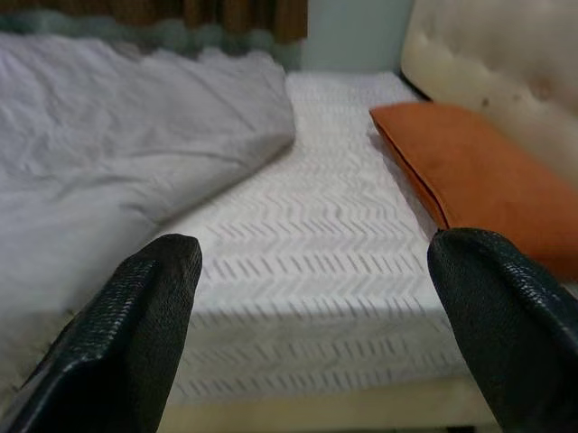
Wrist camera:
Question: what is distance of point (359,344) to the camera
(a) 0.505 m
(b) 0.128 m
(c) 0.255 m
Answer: (a) 0.505 m

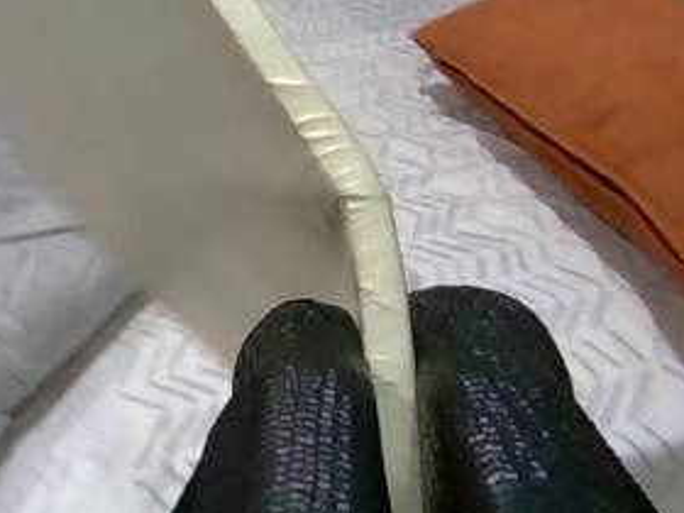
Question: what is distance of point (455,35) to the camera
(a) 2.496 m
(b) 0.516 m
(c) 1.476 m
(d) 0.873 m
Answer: (d) 0.873 m

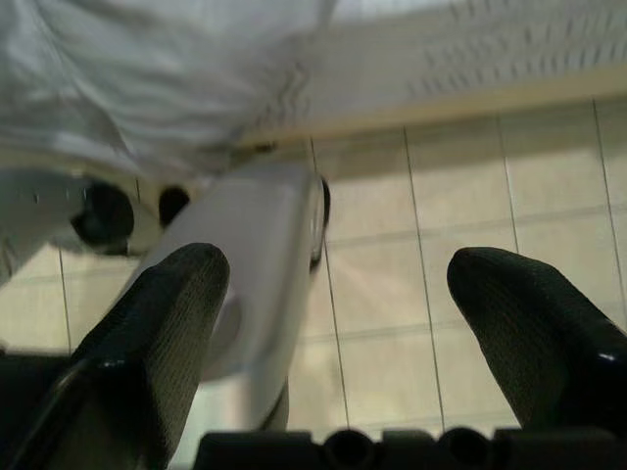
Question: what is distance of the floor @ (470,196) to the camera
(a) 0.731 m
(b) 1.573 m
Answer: (a) 0.731 m

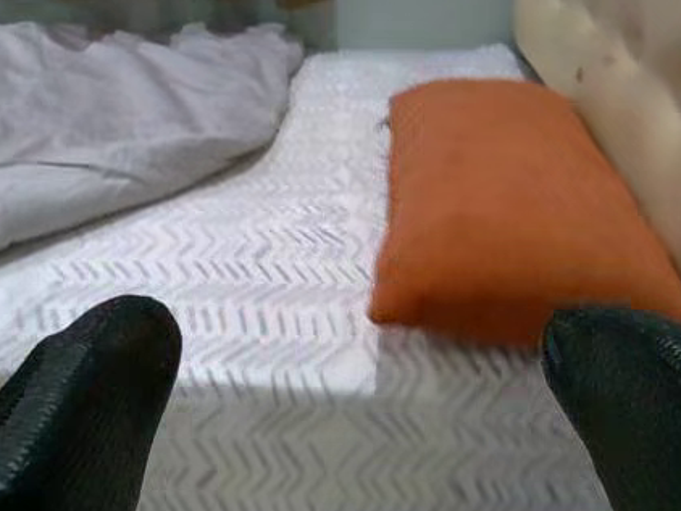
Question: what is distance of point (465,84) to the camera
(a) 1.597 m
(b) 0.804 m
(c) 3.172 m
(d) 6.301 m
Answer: (b) 0.804 m

